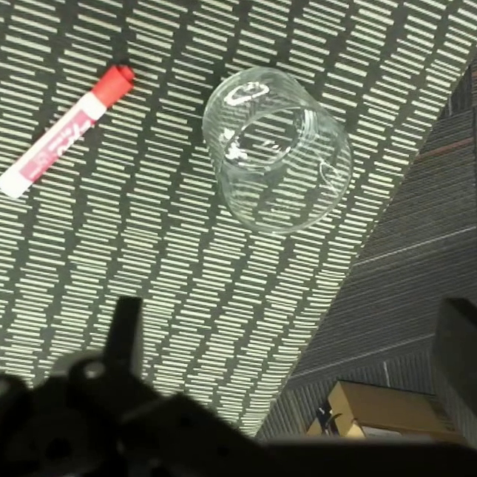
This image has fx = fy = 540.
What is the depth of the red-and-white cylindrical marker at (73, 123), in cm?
36.9
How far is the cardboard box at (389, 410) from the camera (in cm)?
141.9
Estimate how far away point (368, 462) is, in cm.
9.1
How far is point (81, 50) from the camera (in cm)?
34.9
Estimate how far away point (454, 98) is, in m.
1.007
